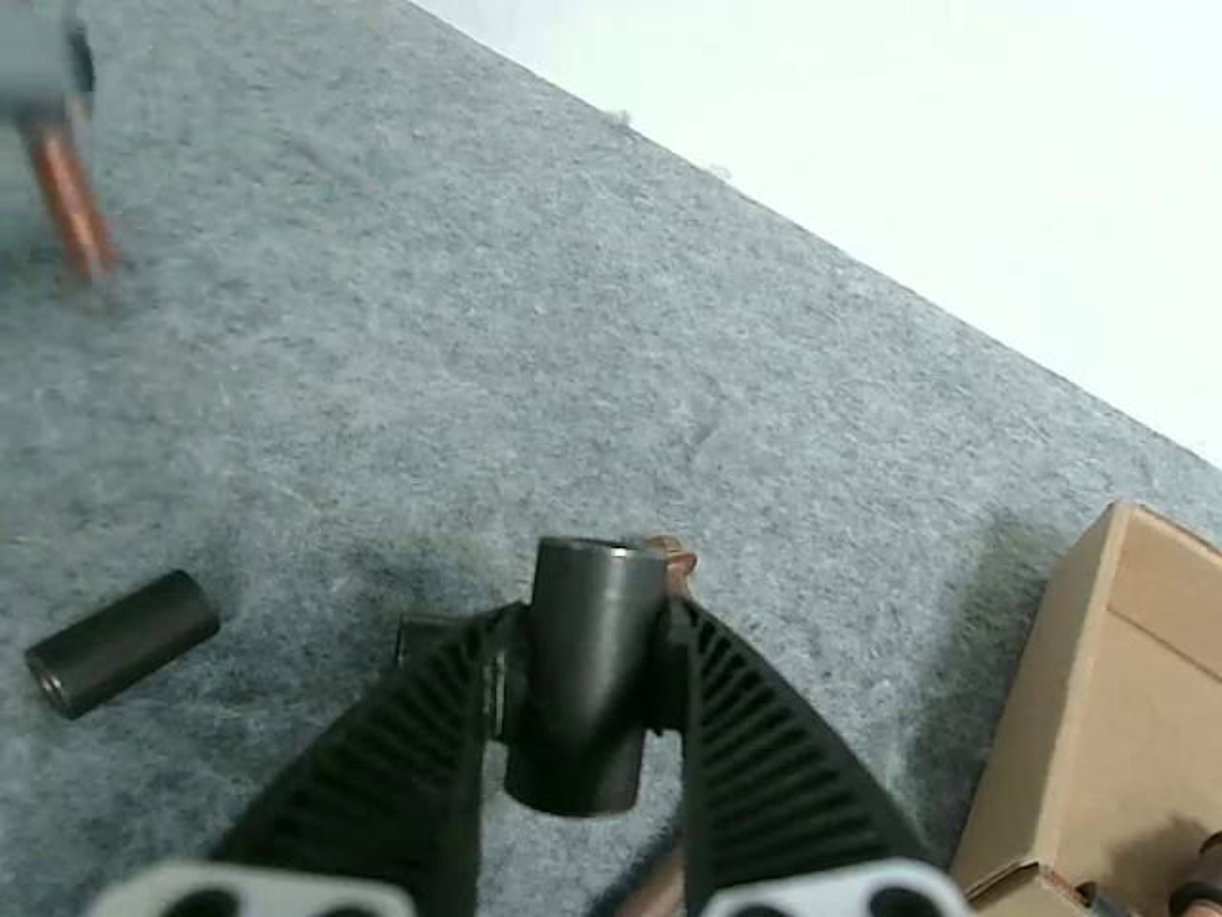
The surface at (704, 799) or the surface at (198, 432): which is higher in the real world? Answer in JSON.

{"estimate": "surface at (704, 799)"}

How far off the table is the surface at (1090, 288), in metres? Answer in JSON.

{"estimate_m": 0.042}

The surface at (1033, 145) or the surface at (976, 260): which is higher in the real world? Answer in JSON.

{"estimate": "surface at (1033, 145)"}

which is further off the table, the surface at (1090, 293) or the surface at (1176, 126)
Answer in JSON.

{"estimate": "surface at (1176, 126)"}

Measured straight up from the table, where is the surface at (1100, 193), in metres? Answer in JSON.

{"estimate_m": 0.080}

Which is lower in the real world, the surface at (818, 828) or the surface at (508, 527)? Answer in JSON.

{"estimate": "surface at (508, 527)"}

